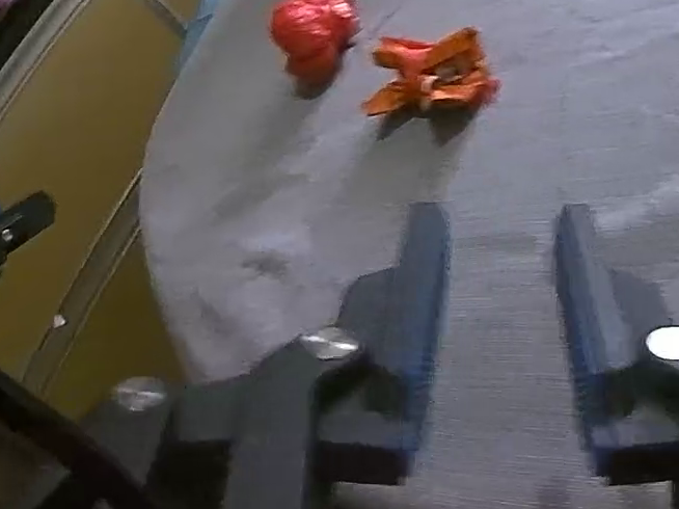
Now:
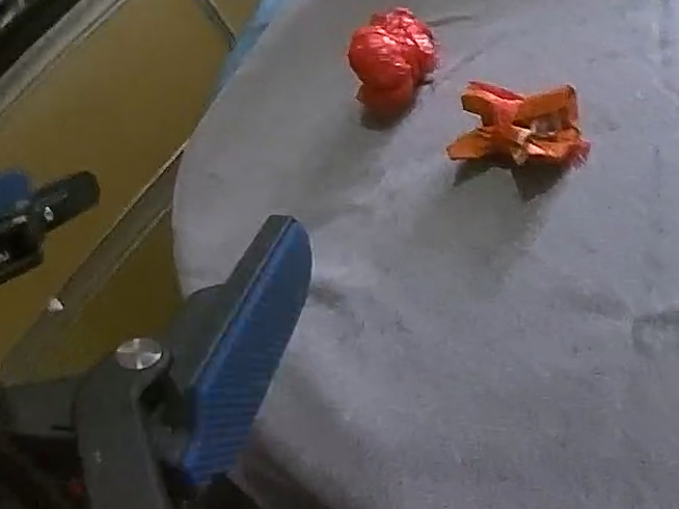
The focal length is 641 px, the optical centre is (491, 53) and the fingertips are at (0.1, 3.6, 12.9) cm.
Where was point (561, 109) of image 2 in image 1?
[464, 52]
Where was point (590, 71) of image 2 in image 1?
[498, 10]
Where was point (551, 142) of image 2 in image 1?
[457, 86]
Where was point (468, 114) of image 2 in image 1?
[384, 70]
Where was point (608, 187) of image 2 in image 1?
[518, 123]
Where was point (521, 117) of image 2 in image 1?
[428, 65]
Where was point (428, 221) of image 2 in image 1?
[356, 180]
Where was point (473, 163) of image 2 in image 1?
[393, 117]
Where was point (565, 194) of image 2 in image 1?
[476, 135]
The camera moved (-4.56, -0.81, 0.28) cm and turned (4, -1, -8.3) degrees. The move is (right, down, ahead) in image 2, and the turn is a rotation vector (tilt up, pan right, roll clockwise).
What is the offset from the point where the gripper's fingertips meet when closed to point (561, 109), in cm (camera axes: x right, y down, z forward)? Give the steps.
Match in image 1: (464, 52)
Lens distortion: small
With the camera's turn undone = (464, 52) rotated by (-4, 1, 8.3) degrees = (472, 94)
Shift in x = 472 - 561 = -89 px
Pixels from centre = 472 - 491 = -19 px
Depth = (focal length × move right - pixels from centre × move ahead) / shift = (641 × (-4.56) - (-19) × 0.28) / (-89) = (-2922.96 - (-5.32)) / (-89) = -2917.64 / (-89) = 32.8 cm
Right of the camera = (x - centre x) × depth / focal length = (561 - 491) × 32.8 / 641 = 3.6 cm
Down from the camera = (y - centre y) × depth / focal length = (109 - 53) × 32.8 / 641 = 2.9 cm
Offset = (right, down, depth) - fingertips = (3.6, 2.9, 32.8) - (0.1, 3.6, 12.9) = (3.5, -0.7, 19.9) cm
Is that point where the fingertips would close? no
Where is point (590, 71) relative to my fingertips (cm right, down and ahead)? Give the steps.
Match in image 1: (498, 10)
Lens distortion: small
With the camera's turn undone = (498, 10) rotated by (-4, 1, 8.3) degrees = (512, 57)
Shift in x = 512 - 590 = -78 px
Pixels from centre = 512 - 491 = 21 px
Depth = (focal length × move right - pixels from centre × move ahead) / shift = (641 × (-4.56) - 21 × 0.28) / (-78) = (-2922.96 - 5.88) / (-78) = -2928.84 / (-78) = 37.5 cm
Right of the camera = (x - centre x) × depth / focal length = (590 - 491) × 37.5 / 641 = 5.8 cm
Down from the camera = (y - centre y) × depth / focal length = (71 - 53) × 37.5 / 641 = 1.1 cm
Offset = (right, down, depth) - fingertips = (5.8, 1.1, 37.5) - (0.1, 3.6, 12.9) = (5.7, -2.5, 24.6) cm
Is that point where the fingertips would close? no
